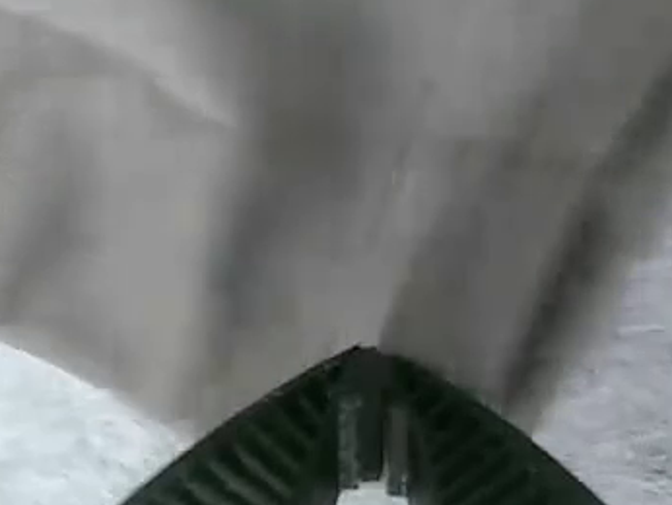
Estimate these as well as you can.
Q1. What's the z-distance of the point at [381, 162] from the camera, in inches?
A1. About 5.0 in.

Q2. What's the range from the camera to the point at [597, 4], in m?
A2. The depth is 0.105 m.

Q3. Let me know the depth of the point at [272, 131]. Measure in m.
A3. 0.131 m.

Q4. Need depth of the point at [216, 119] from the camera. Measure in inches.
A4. 5.2 in.

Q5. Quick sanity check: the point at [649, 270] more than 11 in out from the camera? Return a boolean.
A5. False

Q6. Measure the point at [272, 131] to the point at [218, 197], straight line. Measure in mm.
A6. Just about 16 mm.

